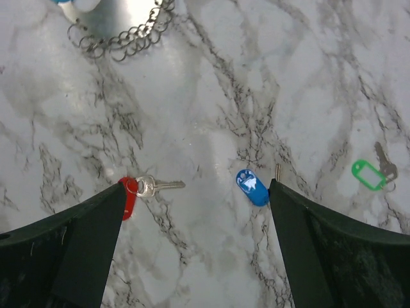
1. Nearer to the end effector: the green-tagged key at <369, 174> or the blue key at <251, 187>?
the blue key
